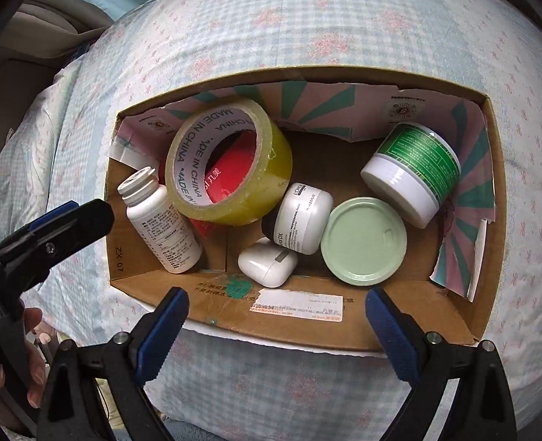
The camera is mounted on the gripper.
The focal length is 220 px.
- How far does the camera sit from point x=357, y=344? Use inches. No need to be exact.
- 4in
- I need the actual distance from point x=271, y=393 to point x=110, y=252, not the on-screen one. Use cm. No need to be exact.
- 25cm
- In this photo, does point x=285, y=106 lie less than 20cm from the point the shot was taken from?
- Yes
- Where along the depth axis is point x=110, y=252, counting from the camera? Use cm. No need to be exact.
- 17cm
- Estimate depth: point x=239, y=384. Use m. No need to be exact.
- 0.23m
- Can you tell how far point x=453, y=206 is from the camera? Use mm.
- 141mm
